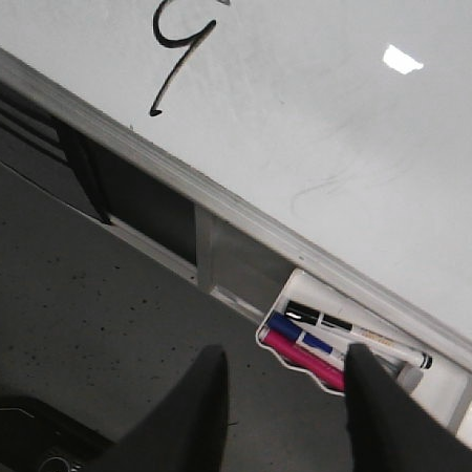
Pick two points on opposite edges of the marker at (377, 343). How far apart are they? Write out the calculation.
Physical size ≈ 14.4 cm
Endpoints: (287, 308), (432, 364)
Size in the image = √((432 - 287)² + (364 - 308)²) = 155 px
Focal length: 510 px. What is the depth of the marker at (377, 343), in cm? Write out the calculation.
Distance from the camera = focal length · physical size / size in the image = 510 · 14.4 / 155 = 47.4 cm
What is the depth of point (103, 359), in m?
1.079
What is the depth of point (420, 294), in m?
0.325
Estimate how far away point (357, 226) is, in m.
0.320
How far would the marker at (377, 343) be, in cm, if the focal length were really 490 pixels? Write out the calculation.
Distance from the camera = focal length · physical size / size in the image = 490 · 14.4 / 155 = 45.5 cm
